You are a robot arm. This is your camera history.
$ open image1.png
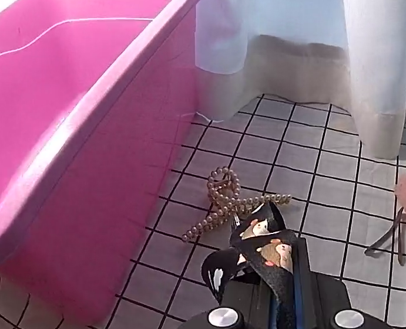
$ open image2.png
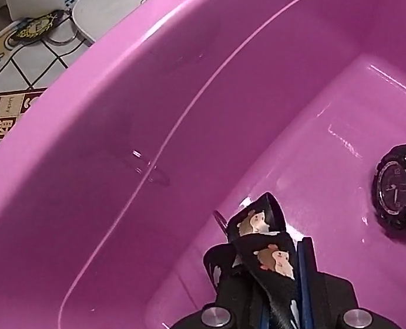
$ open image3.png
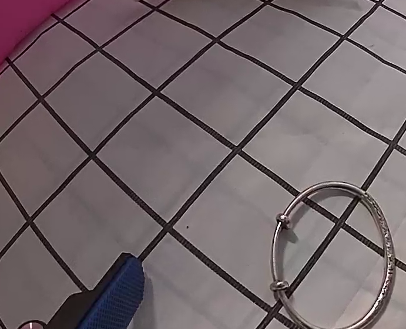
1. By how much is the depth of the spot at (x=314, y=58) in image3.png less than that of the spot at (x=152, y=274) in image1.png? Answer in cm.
17.7 cm
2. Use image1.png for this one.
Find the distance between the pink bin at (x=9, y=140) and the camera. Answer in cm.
40.8 cm
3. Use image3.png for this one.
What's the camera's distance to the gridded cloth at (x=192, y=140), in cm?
14.2 cm
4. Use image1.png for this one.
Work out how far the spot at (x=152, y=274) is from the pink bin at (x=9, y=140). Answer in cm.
24.8 cm
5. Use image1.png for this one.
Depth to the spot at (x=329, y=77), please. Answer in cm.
43.0 cm
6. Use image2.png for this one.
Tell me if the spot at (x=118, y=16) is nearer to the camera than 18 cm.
no
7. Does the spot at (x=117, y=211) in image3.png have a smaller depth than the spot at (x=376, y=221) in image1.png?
yes
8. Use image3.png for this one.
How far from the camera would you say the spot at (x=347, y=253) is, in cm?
11.2 cm
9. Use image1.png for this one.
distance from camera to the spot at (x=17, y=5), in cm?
37.1 cm
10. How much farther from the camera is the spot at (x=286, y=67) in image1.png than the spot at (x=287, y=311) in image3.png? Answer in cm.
33.6 cm
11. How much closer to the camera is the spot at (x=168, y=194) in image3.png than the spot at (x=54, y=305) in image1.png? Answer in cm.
11.0 cm
